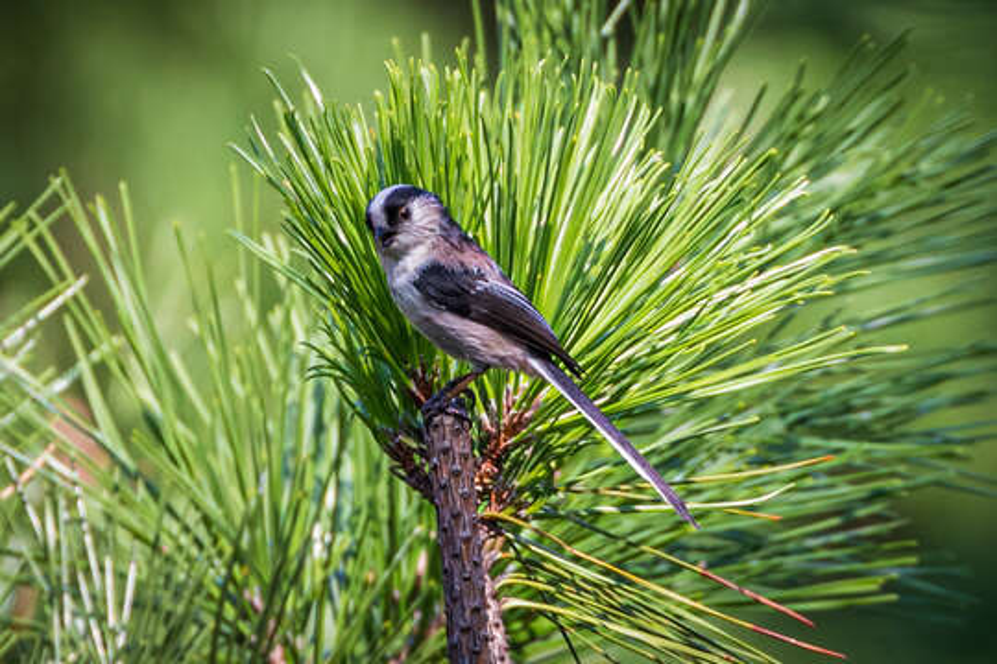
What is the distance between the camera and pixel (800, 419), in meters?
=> Around 0.495 m
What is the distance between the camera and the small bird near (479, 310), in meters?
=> Around 0.426 m
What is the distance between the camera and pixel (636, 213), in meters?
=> Around 0.424 m
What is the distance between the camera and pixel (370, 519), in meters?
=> Around 0.465 m
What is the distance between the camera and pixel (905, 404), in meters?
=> Around 0.509 m
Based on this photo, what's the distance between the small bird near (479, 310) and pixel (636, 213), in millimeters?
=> Around 54 mm
